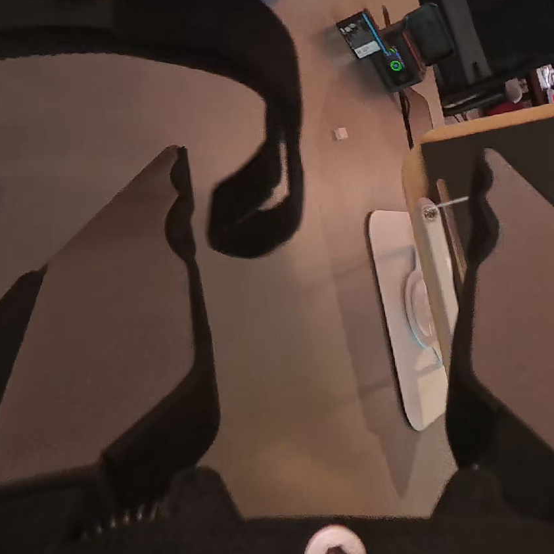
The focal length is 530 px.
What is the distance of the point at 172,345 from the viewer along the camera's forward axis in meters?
0.081

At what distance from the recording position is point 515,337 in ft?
0.251

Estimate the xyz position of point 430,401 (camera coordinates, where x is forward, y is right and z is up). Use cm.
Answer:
(57.5, 16.8, -12.7)

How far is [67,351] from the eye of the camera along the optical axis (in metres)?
0.081

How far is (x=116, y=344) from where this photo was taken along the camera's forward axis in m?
0.081

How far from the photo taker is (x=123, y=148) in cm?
31.6

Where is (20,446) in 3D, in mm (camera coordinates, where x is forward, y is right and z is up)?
(71, -30, -19)

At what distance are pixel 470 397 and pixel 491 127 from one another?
439mm

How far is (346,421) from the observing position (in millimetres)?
451

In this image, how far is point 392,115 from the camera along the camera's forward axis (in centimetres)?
65.5

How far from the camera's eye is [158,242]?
0.326ft

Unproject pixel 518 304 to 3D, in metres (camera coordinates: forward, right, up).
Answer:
(0.081, 0.039, -0.004)

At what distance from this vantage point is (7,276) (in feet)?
0.847
